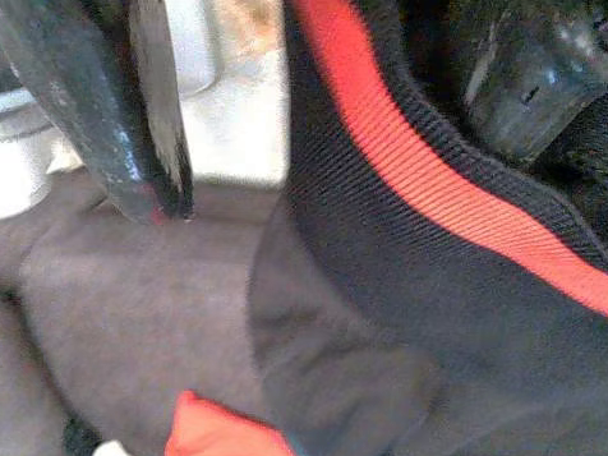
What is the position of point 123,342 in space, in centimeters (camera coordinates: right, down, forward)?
(-23.2, 14.7, 64.2)

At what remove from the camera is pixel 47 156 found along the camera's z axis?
1.791 feet

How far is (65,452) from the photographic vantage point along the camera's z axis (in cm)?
76.4

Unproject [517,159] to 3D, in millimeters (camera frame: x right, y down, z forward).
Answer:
(28, -9, 69)

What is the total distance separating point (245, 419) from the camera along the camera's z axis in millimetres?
651

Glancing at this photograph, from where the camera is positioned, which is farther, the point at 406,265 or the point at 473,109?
the point at 406,265

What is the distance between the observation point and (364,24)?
6.5 cm

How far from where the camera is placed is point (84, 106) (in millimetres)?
58

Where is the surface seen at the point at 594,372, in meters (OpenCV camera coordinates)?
(0.054, 0.027, 0.095)

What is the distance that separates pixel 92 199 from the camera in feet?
2.496

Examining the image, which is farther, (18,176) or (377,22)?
(18,176)

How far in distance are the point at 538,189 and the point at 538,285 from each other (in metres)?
0.024

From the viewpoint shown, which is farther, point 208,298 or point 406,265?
point 208,298

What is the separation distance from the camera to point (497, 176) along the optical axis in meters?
0.065

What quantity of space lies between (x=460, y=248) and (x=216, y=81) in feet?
2.778

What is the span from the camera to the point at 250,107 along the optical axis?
91.6cm

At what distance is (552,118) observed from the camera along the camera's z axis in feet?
0.206

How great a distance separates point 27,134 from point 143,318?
10.01 inches

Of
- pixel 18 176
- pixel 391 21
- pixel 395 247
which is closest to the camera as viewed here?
pixel 391 21

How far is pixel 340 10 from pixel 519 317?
2.36 inches

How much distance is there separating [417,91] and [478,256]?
0.097 ft

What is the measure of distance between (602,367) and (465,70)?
0.063 m

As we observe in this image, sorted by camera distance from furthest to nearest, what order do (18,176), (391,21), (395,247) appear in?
(18,176) → (395,247) → (391,21)
